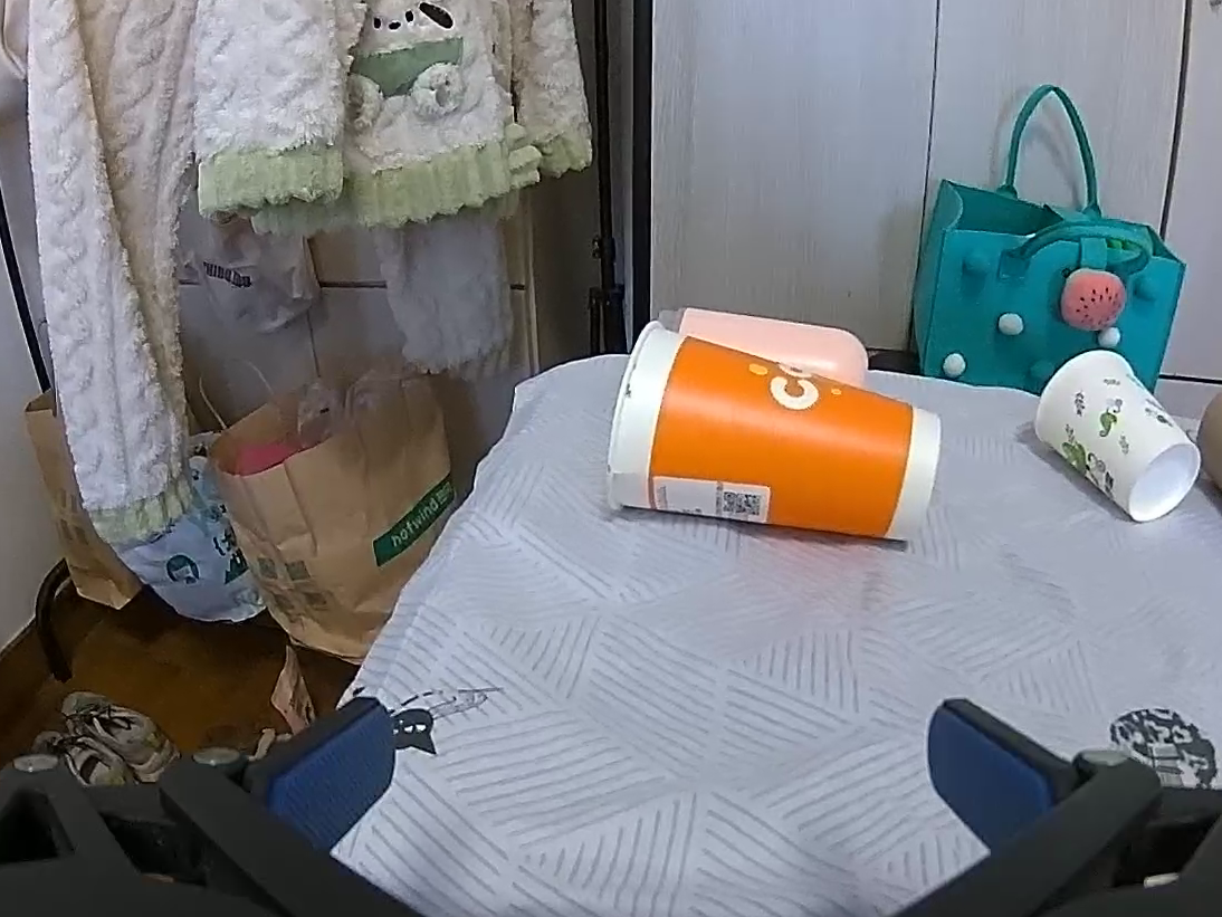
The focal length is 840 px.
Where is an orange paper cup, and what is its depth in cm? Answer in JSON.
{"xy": [713, 428], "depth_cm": 34.2}
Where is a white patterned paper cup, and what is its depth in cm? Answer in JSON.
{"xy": [1098, 418], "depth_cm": 39.4}
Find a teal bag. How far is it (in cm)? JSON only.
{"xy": [1005, 313], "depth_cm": 81.9}
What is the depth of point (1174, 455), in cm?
36.8
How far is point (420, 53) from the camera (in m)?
0.602
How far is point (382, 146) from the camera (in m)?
0.631
